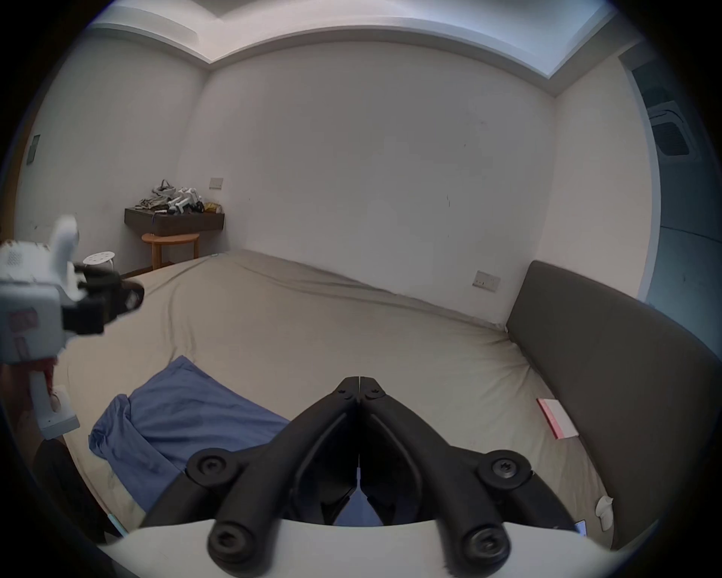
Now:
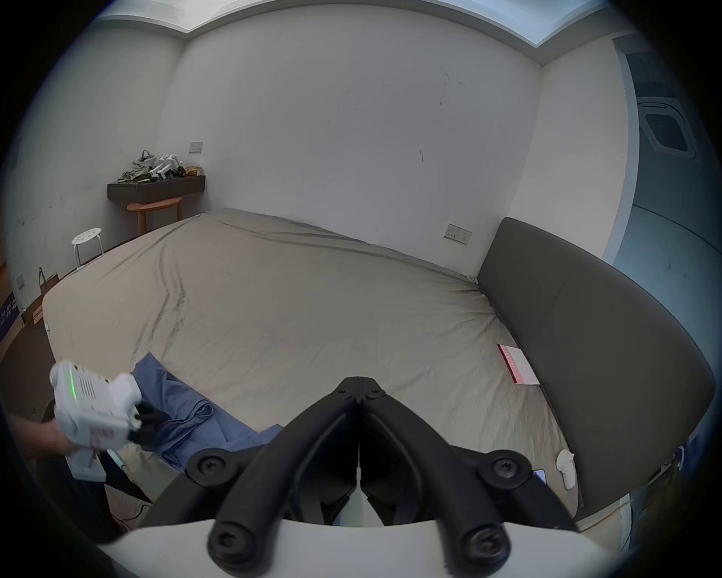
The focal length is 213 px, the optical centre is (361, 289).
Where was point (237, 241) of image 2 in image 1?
[256, 289]
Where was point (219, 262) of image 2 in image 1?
[236, 312]
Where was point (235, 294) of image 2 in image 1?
[254, 354]
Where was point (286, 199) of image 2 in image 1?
[307, 244]
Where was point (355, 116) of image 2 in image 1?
[380, 159]
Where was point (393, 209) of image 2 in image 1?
[419, 257]
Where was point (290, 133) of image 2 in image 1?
[313, 175]
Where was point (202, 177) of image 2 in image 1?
[221, 215]
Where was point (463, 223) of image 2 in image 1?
[491, 269]
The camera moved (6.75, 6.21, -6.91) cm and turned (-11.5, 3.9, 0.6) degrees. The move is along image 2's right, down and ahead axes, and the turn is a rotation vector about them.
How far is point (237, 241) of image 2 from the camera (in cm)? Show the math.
Match in image 1: (256, 289)
Lens distortion: too large to triangulate
Depth by eye ~ 93.0 cm
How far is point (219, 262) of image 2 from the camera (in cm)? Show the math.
Match in image 1: (236, 312)
Lens distortion: too large to triangulate
Depth by eye ~ 74.0 cm
